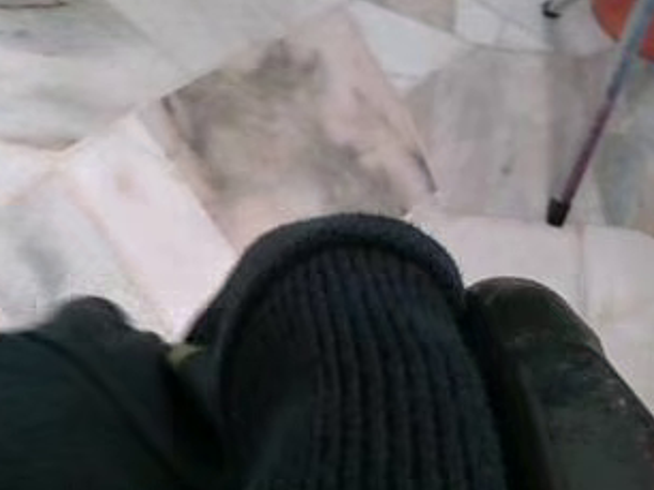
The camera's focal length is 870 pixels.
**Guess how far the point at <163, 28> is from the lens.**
1051mm

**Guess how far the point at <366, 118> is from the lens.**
1055mm

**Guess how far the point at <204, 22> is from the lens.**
1074mm

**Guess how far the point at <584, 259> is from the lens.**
1026mm

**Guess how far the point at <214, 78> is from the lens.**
1030mm

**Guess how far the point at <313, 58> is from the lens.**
1087mm

